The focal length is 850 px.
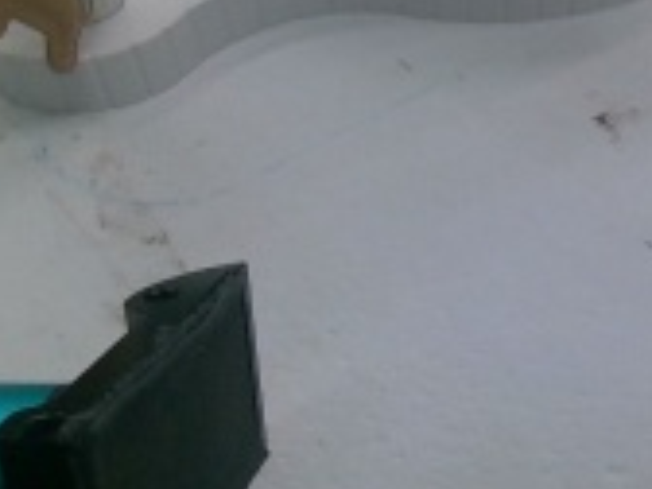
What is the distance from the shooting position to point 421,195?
0.671 feet

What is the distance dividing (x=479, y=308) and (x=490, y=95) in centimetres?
7.4

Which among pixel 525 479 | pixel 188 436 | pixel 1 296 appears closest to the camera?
pixel 188 436

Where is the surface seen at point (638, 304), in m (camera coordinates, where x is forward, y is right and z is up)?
(0.175, 0.068, -0.013)

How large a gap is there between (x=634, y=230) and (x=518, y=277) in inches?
1.26

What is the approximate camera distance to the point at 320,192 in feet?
0.684

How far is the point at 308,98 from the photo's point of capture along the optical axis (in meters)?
0.233

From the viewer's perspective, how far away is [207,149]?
8.76 inches

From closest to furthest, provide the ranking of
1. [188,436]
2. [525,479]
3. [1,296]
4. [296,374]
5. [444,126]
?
[188,436] → [525,479] → [296,374] → [1,296] → [444,126]

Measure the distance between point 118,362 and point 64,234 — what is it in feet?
0.421

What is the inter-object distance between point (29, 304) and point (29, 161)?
46 mm

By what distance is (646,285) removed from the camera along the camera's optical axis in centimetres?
17.9

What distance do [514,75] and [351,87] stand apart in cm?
4.5

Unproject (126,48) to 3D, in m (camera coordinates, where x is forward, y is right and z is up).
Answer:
(0.229, -0.048, 0.048)

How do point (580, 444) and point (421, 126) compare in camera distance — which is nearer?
point (580, 444)

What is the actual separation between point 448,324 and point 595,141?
0.071 meters

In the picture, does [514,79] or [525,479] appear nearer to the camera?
[525,479]

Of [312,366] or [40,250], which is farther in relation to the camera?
[40,250]

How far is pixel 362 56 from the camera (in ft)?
0.798

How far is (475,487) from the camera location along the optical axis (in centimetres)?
15.2

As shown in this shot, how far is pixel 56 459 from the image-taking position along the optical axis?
0.072 metres

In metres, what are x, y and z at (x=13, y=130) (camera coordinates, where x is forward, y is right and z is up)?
(0.233, -0.076, 0.028)

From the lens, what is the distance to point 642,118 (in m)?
0.216
